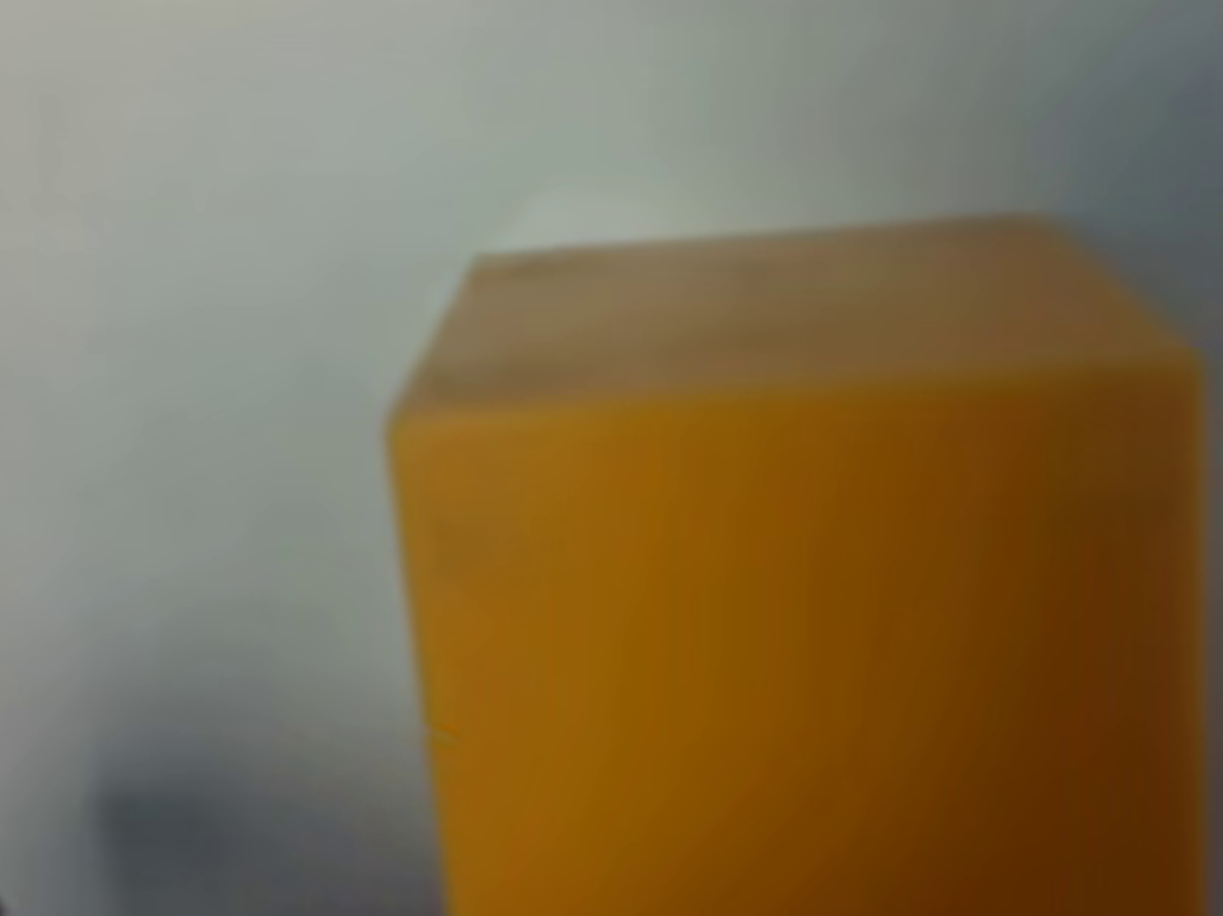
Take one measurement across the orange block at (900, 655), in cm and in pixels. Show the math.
True size ≈ 4.1 cm
Edge pixels: (425, 690), (1198, 634)
Size in the image = √((1198 − 425)² + (690 − 634)²) = 775 px
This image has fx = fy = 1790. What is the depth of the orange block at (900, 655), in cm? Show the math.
Distance from the camera = focal length × true size ÷ size in the image = 1790 × 4.1 ÷ 775 = 9.5 cm
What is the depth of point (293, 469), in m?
0.134
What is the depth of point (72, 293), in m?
0.130
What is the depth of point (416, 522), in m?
0.092
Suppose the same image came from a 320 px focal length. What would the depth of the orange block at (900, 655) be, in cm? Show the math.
Distance from the camera = focal length × true size ÷ size in the image = 320 × 4.1 ÷ 775 = 1.7 cm
